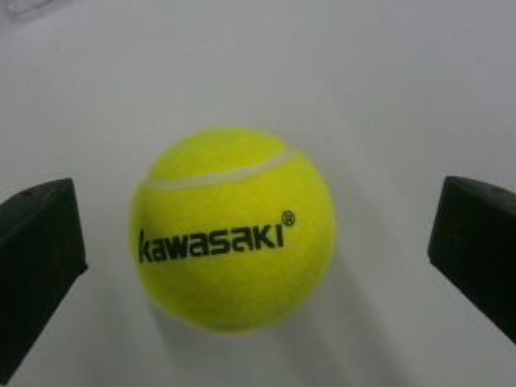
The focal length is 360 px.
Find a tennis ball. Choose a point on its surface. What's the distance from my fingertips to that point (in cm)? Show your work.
Where the fingertips would meet: pixel (258, 218), depth: about 11.2 cm
Tennis ball: pixel (231, 221), depth: about 9.0 cm
Ahead = object depth - fingertip depth = 9.0 - 11.2 = -2.2 cm
Right of the fingertips: about -0.8 cm
Down from the fingertips: about 0.0 cm
Straight-line distance = sqrt(ahead^2 + right^2 + down^2) = sqrt((-2.2)^2 + (-0.8)^2 + 0.0^2) = 2.3 cm
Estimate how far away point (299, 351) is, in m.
0.14
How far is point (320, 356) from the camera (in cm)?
13.8
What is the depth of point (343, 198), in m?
0.16
